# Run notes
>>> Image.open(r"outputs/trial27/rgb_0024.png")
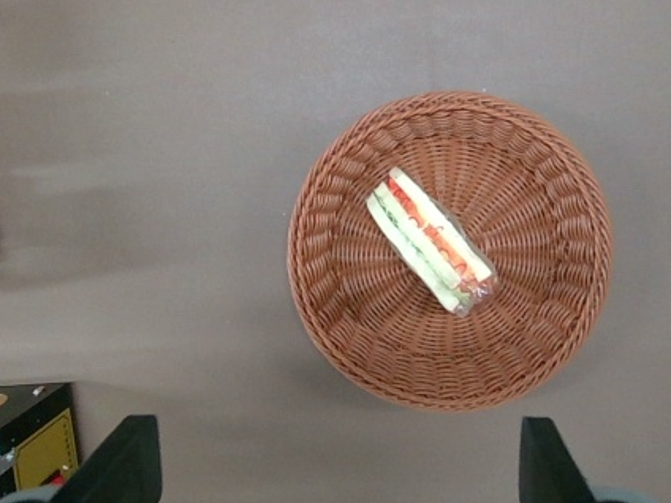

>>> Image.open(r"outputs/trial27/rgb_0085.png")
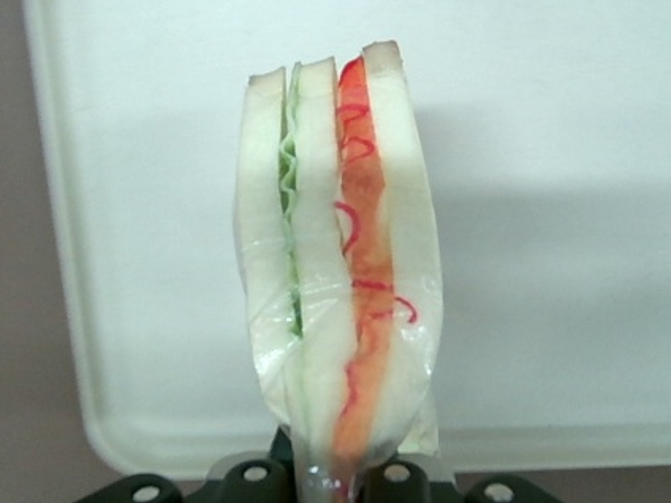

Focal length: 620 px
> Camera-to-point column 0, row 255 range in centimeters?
31.7 cm
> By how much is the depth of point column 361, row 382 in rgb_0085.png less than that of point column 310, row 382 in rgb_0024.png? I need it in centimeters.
50.6 cm
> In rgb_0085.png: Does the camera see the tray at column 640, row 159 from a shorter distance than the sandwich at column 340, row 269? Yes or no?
no
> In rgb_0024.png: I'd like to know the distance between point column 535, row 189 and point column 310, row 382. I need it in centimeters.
29.6 cm
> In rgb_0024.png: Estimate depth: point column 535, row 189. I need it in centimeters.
57.0 cm
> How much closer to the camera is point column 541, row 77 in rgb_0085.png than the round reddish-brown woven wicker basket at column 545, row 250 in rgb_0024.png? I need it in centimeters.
30.3 cm
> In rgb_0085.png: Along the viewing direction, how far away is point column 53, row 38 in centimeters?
28.5 cm
